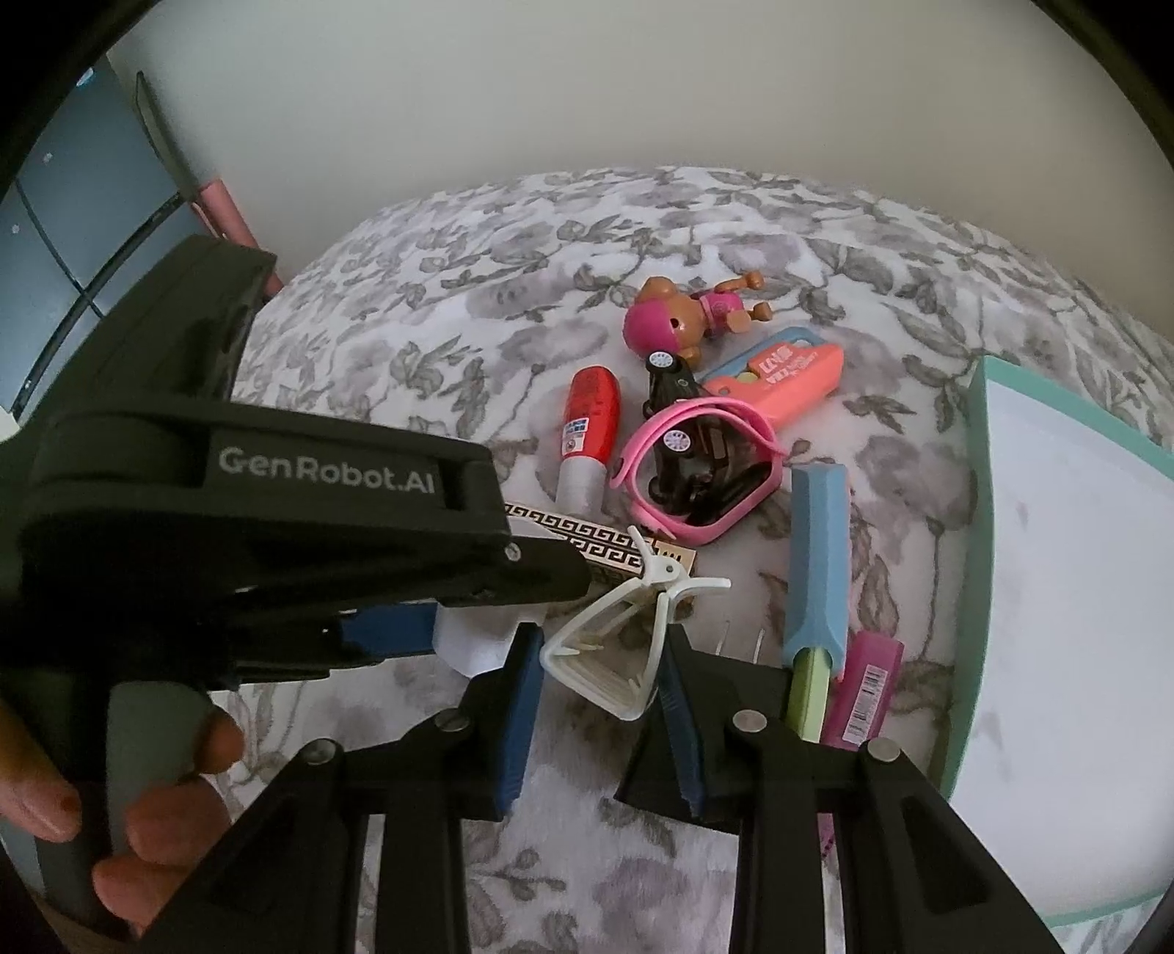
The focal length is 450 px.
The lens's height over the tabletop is 16 cm.
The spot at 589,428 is 2 cm above the tabletop.
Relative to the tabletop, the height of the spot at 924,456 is 0 cm.
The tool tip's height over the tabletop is 3 cm.
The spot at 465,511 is 10 cm above the tabletop.
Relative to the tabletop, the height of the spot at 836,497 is 4 cm.
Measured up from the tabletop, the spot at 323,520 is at 12 cm.
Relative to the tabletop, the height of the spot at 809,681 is 3 cm.
